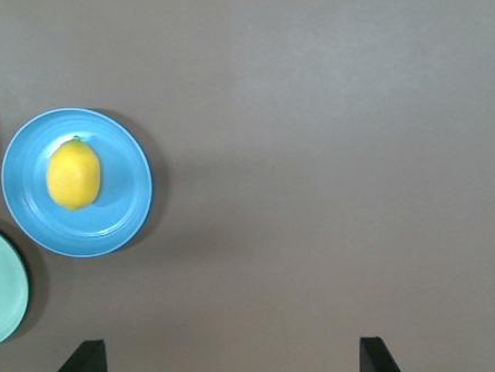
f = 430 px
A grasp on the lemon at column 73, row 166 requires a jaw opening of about 6.7 centimeters.
